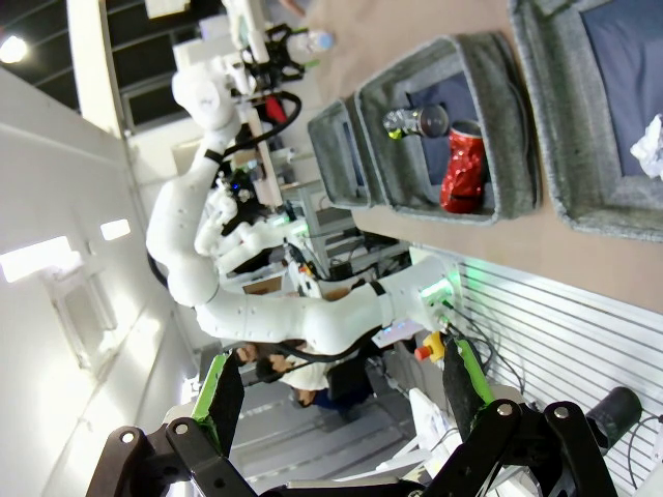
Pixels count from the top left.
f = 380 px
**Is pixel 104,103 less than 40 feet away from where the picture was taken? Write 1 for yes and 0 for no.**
1

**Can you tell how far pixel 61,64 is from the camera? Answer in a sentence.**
That's 13.8 feet.

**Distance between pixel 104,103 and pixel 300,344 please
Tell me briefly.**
roughly 18.7 feet

